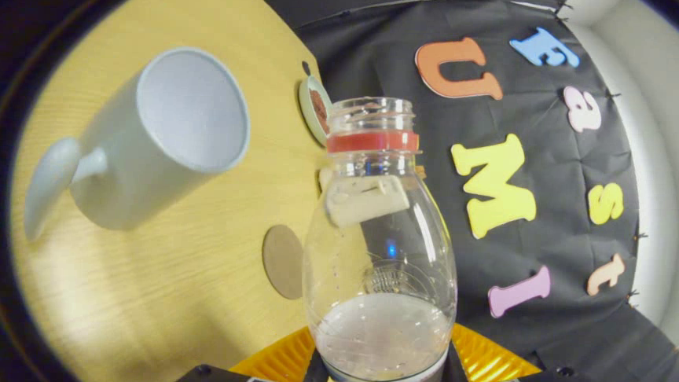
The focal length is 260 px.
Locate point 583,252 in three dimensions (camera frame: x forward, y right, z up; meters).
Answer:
(0.678, 1.000, -0.255)

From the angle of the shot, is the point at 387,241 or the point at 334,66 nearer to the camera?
the point at 387,241

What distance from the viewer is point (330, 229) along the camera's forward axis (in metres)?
0.089

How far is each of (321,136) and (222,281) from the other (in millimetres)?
483

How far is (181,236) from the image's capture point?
219 mm

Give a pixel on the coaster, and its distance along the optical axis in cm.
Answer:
[284, 261], 35.8 cm

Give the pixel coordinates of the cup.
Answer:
(170,141)

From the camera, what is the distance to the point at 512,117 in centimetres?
75.2

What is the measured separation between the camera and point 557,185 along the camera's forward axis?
0.717 m

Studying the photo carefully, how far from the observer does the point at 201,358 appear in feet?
0.523

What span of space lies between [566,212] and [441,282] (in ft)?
3.387

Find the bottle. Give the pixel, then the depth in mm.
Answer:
(379, 262), 81 mm

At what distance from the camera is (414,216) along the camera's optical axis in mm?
84

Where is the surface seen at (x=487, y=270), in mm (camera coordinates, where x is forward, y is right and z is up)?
(733, 501, -304)

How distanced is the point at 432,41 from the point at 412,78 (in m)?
0.245

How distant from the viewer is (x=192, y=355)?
6.08 inches

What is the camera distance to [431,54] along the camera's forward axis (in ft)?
2.603

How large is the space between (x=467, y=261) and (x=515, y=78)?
84.5cm

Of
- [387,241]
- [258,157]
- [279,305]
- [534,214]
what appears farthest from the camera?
[534,214]

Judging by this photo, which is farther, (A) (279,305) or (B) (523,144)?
(B) (523,144)
